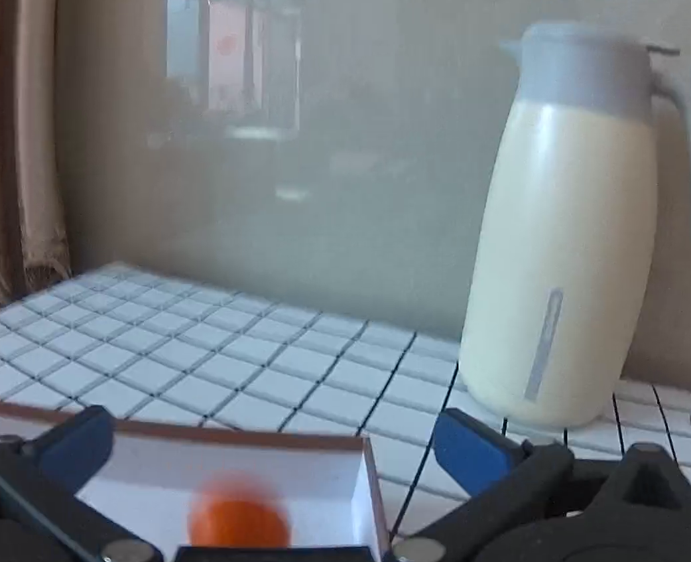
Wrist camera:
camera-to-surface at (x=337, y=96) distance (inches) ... 17.8
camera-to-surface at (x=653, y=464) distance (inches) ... 3.1
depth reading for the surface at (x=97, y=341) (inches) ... 15.5
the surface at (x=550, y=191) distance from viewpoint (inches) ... 11.4
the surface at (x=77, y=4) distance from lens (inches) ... 20.6
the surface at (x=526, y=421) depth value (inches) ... 13.0
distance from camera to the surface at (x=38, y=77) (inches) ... 19.2
